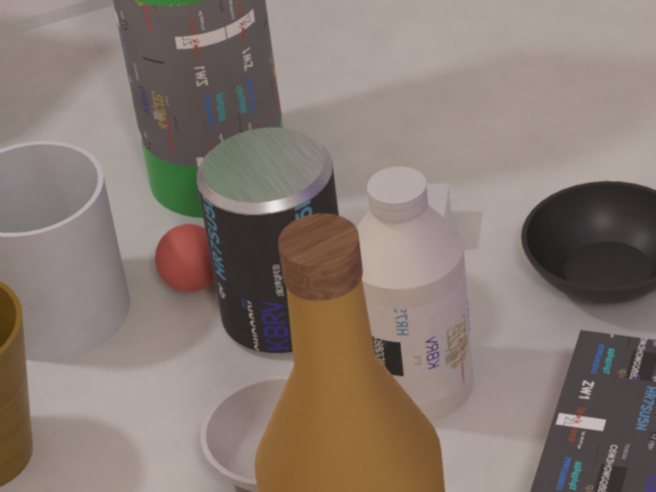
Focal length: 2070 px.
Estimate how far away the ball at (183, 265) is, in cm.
119.2
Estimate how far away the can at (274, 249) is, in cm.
115.4
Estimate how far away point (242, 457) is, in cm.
109.4
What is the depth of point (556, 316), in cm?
116.1
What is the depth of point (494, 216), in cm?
123.4
